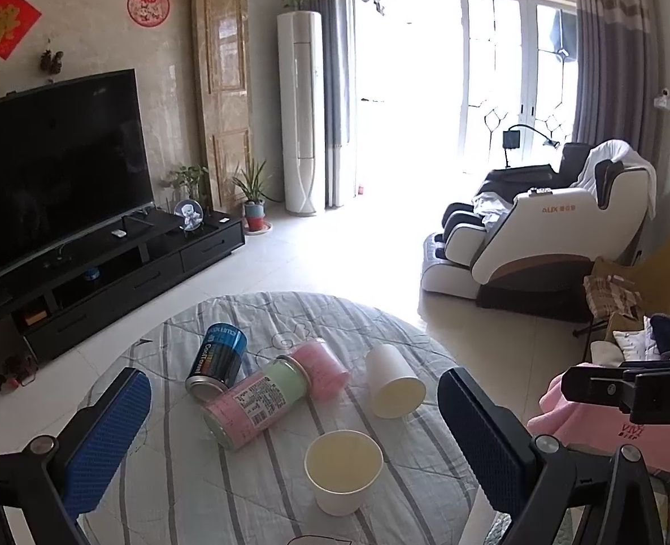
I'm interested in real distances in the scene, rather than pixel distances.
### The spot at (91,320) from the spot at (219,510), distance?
1.60 m

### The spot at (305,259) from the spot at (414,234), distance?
0.94 m

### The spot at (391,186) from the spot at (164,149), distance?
2.32 m

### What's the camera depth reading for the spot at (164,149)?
1.99 m

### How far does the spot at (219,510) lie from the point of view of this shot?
0.30 m

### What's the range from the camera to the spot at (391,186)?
3.56 m

